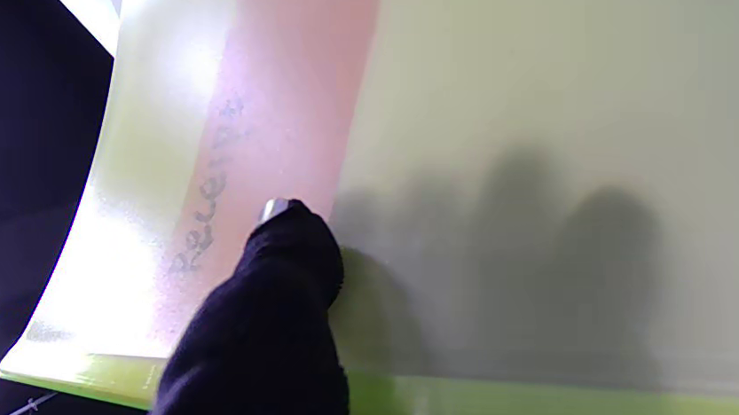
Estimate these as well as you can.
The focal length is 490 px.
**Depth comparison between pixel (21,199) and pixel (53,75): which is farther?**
pixel (53,75)

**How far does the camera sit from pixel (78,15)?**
0.91 meters

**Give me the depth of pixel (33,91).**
2.65 meters

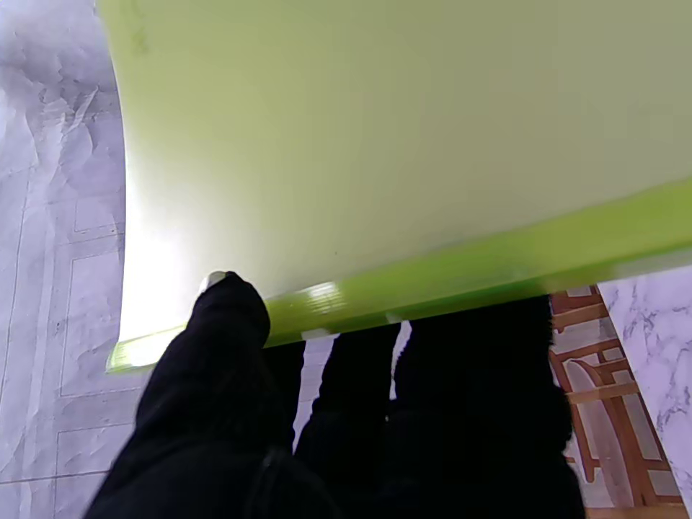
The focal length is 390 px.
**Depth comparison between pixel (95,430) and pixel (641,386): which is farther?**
pixel (95,430)

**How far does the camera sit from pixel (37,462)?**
0.51 meters

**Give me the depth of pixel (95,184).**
0.66 meters

